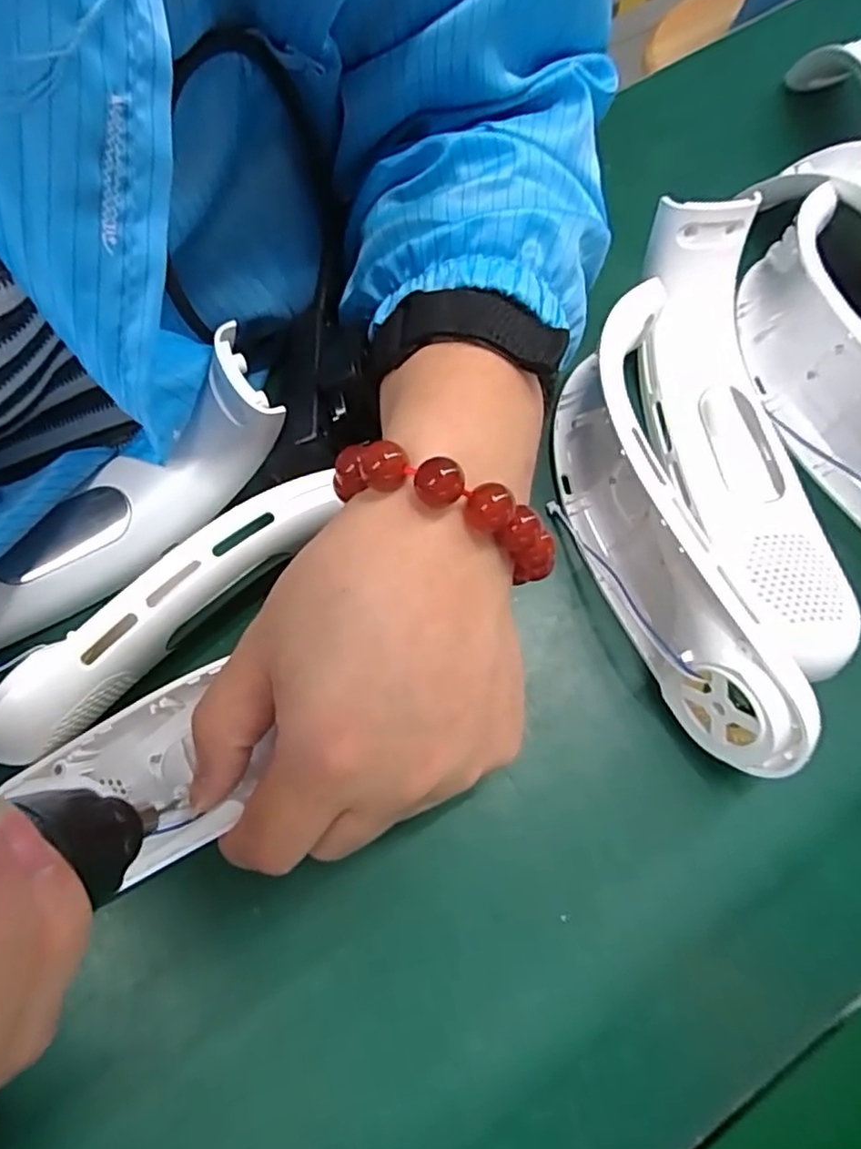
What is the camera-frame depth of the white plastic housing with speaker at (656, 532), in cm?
24.7
